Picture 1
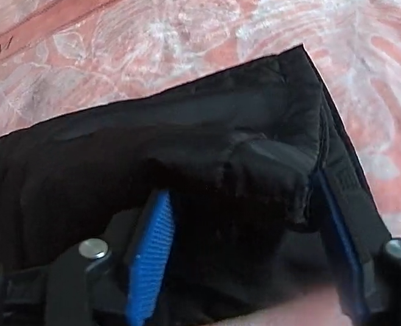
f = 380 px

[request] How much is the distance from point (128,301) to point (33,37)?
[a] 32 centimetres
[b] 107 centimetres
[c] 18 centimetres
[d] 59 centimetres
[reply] [d] 59 centimetres
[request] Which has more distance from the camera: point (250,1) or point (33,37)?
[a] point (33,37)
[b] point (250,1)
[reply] [a] point (33,37)
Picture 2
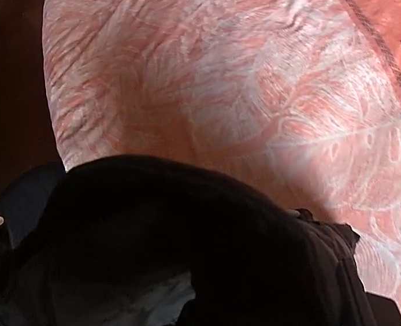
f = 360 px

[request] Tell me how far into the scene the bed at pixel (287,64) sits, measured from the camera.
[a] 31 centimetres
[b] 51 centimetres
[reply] [b] 51 centimetres
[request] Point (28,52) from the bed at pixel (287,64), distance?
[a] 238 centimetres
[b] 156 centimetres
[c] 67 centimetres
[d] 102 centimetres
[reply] [b] 156 centimetres
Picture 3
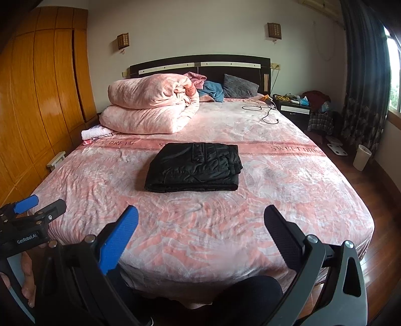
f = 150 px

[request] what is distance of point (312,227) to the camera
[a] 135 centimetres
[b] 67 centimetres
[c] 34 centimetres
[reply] [c] 34 centimetres
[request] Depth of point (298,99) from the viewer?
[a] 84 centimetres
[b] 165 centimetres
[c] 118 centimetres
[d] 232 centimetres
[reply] [b] 165 centimetres
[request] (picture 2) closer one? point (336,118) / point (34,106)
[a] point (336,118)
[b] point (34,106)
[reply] [a] point (336,118)
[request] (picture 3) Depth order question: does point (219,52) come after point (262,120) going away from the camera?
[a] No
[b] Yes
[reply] [b] Yes
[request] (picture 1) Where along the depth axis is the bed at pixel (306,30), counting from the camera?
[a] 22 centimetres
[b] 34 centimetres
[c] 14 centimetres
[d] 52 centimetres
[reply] [b] 34 centimetres
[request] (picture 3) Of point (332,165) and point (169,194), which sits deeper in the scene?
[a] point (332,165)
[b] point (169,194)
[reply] [a] point (332,165)
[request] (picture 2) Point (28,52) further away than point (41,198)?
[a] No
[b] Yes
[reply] [b] Yes
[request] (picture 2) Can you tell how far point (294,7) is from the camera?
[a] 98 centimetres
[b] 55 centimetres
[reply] [b] 55 centimetres
